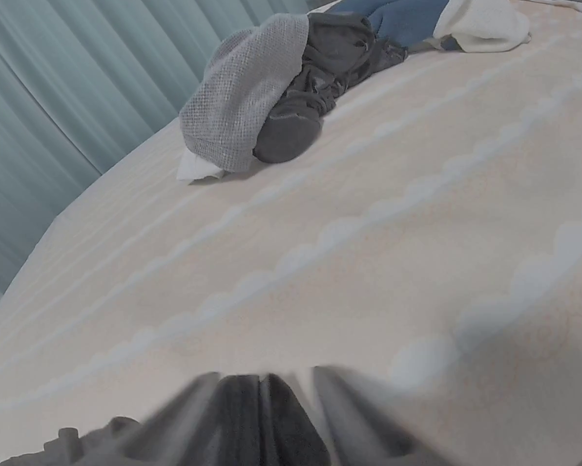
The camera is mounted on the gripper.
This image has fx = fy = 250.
Which one is closer up, the point at (103, 231) or the point at (407, 50)? the point at (407, 50)
How far away does the point at (262, 149) sit from the point where this was shot? I need it in cm. roughly 22.1 centimeters
Identify the one closer to the camera: the point at (441, 101) or the point at (128, 34). the point at (441, 101)
In this picture, how far from the camera is the point at (96, 207)? I need it in cm. roughly 53.1 centimeters
what depth is the point at (247, 135) at
I need it in cm. roughly 20.3 centimeters
